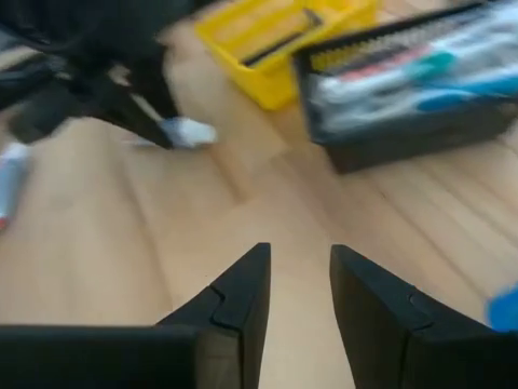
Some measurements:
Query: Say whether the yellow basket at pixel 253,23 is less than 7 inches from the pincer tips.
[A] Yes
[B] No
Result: B
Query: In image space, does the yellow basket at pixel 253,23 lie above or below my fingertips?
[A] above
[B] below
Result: A
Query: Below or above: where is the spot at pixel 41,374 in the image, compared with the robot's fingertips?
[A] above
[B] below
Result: B
